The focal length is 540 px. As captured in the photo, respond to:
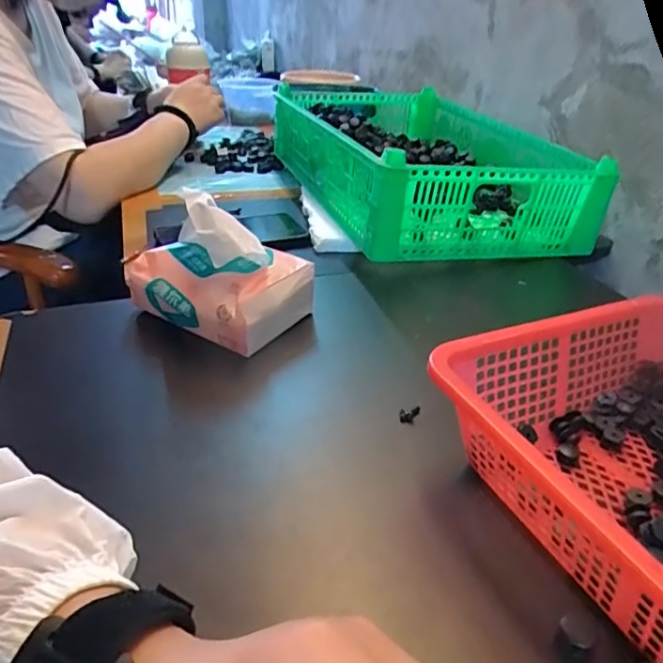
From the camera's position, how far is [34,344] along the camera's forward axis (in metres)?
0.480

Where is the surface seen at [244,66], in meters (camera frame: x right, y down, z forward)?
(-0.339, -1.036, 2.123)

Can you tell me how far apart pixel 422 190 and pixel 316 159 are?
0.822 ft

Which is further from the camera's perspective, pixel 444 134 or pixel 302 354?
pixel 444 134

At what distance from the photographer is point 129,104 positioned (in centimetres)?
94.1

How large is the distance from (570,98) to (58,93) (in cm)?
83.3

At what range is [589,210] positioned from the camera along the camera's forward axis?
0.619m

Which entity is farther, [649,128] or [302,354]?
[649,128]

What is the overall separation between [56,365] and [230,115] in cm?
89.3

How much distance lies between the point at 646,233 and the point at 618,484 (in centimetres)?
44.2

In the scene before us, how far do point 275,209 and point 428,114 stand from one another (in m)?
0.423

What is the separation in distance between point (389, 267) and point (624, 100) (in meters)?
0.375

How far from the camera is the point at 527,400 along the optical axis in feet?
1.198

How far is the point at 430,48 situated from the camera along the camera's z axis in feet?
3.457

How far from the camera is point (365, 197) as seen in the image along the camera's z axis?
0.587m

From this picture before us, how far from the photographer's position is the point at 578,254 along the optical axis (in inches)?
25.33

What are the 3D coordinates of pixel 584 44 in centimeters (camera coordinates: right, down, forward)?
(32.8, -37.2, 70.4)

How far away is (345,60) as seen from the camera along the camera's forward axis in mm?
1500

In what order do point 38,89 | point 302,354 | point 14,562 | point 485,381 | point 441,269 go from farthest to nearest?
point 38,89
point 441,269
point 302,354
point 485,381
point 14,562

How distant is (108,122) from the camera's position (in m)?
1.060

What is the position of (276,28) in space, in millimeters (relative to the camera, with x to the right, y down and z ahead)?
(-204, -1126, 2020)

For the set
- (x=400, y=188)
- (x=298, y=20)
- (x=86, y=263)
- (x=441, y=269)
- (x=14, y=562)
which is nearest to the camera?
(x=14, y=562)

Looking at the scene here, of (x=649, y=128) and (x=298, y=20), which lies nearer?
(x=649, y=128)
